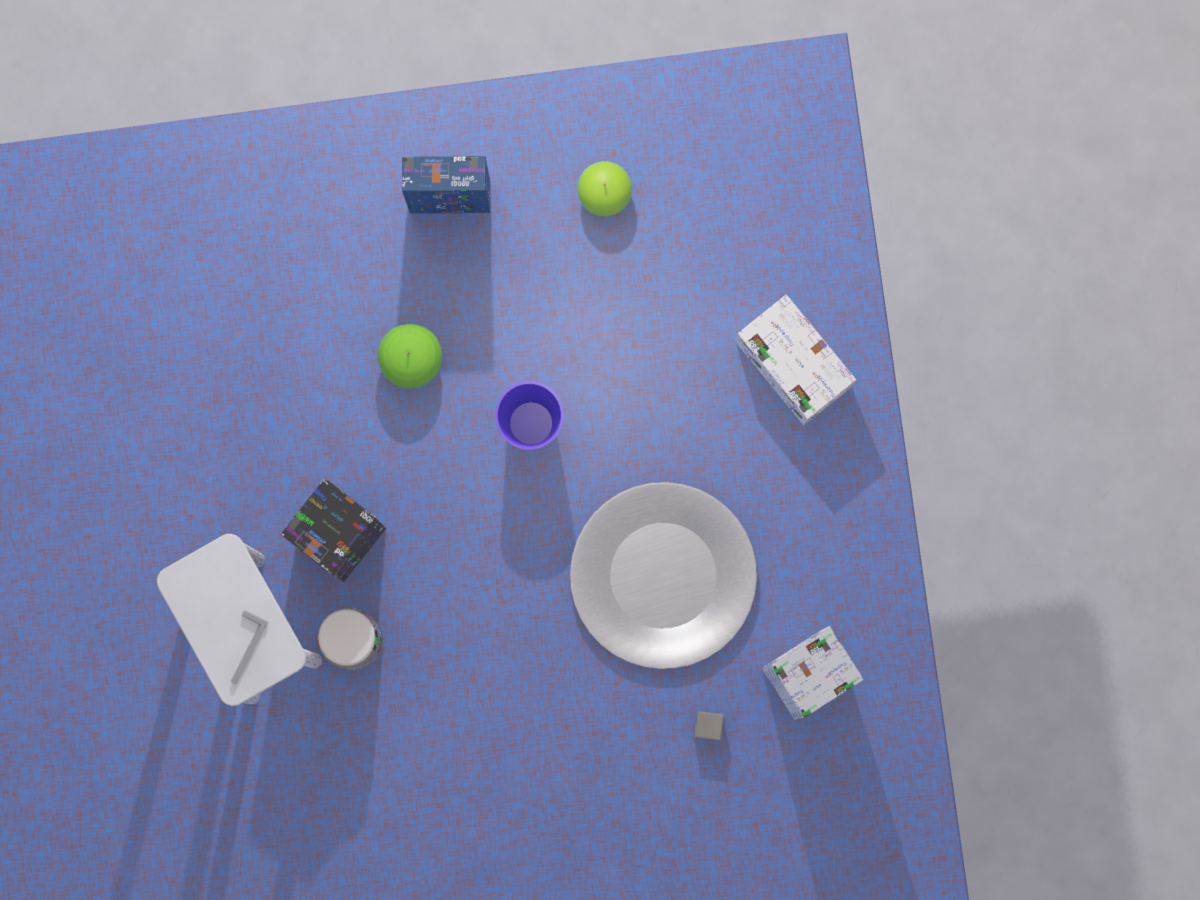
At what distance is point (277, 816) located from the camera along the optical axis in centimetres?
399.6

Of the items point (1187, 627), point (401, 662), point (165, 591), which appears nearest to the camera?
point (165, 591)

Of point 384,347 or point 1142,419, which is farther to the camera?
point 1142,419

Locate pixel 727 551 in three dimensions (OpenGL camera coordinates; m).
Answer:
(0.144, -0.114, -4.010)

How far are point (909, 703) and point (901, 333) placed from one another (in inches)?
41.50

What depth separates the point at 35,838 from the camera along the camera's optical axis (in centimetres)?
399.4

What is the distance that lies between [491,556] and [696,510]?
237 millimetres

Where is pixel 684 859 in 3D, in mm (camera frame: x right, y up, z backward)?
(95, -460, -3991)

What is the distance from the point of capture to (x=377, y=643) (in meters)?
3.92

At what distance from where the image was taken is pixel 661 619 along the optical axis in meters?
4.01

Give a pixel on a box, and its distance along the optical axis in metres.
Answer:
(333,530), 3.826 metres

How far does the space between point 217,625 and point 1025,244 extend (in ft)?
5.37

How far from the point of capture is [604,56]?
16.374 ft

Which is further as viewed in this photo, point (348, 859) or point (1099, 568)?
point (1099, 568)

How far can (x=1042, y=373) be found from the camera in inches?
194.97

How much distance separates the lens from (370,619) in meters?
3.92

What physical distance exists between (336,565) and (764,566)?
508 millimetres

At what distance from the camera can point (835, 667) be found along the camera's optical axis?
381.4 cm
